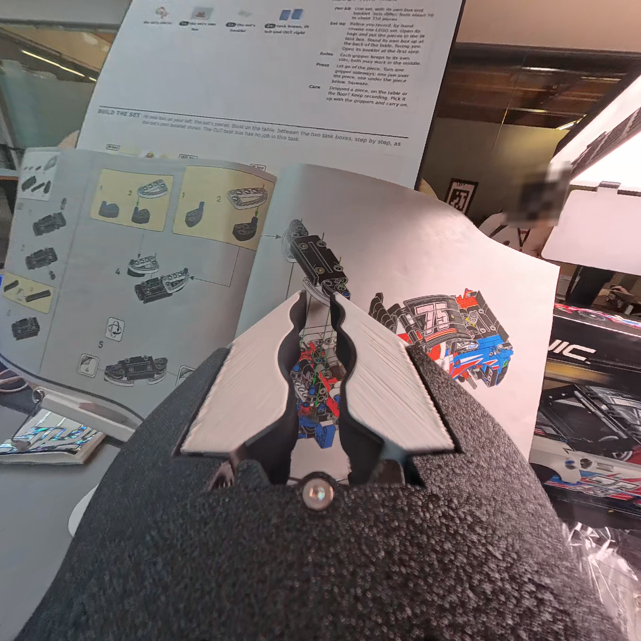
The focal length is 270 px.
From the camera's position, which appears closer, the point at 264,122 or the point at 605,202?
the point at 264,122

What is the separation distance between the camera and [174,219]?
0.191 meters

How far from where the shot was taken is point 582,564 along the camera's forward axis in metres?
0.259

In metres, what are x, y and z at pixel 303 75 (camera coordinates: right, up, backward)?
(-0.012, 0.180, -0.198)

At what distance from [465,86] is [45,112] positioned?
5.640 metres

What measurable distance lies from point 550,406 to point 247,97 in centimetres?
39.2

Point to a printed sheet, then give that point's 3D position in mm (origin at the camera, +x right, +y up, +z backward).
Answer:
(260, 69), at (-46, 192, -206)

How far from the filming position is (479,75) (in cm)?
282.8

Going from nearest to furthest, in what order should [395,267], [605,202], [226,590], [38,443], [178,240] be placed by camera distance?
1. [226,590]
2. [395,267]
3. [178,240]
4. [605,202]
5. [38,443]

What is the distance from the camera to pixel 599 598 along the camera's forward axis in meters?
0.227

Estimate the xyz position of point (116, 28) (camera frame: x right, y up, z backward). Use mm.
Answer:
(-2469, 3535, -3253)

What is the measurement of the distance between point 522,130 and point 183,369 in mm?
3762

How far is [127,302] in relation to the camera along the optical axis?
201mm

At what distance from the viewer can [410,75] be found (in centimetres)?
18.3

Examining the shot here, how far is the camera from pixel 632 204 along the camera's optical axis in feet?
0.796

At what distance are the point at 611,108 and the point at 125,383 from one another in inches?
15.44

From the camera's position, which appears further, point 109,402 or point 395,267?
point 109,402

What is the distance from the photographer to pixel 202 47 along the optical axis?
219mm
